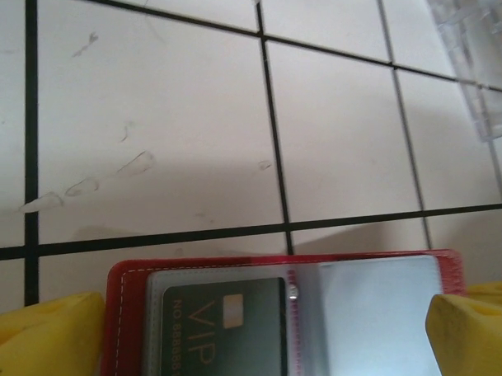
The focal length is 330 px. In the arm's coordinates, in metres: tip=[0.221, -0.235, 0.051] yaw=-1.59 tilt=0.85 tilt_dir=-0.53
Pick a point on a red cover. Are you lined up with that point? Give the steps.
Red cover: pixel (127, 275)
Going straight down, the gripper lands at: (239, 304)
Gap right in the image ≈ -0.035 m
Gap up in the image ≈ 0.009 m
Image right, in the arm's axes = (cos(yaw), sin(yaw)) = (cos(-1.59), sin(-1.59)) = (-0.019, -1.000)
Image up, in the arm's axes = (-sin(yaw), cos(yaw)) = (1.000, -0.019)
Move = gap right · image right + gap up · image up = -0.035 · (-0.019, -1.000) + 0.009 · (1.000, -0.019) = (0.010, 0.035) m
New position = tip + move = (0.221, -0.235) + (0.010, 0.035) = (0.231, -0.200) m
Distance to move = √(0.010² + 0.035²) = 0.036 m
Lined up (within 0.02 m)? 0.036 ≥ 0.02, so no
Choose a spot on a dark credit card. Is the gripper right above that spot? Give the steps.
Dark credit card: pixel (222, 328)
Going straight down, the gripper lands at: (239, 304)
Gap right in the image ≈ -0.005 m
Gap up in the image ≈ -0.007 m
Image right, in the arm's axes = (cos(yaw), sin(yaw)) = (cos(-1.59), sin(-1.59)) = (-0.019, -1.000)
Image up, in the arm's axes = (-sin(yaw), cos(yaw)) = (1.000, -0.019)
Move = gap right · image right + gap up · image up = -0.005 · (-0.019, -1.000) + (-0.007) · (1.000, -0.019) = (-0.007, 0.005) m
New position = tip + move = (0.221, -0.235) + (-0.007, 0.005) = (0.214, -0.230) m
Distance to move = √((-0.007)² + 0.005²) = 0.009 m
Lined up (within 0.02 m)? 0.009 < 0.02, so yes
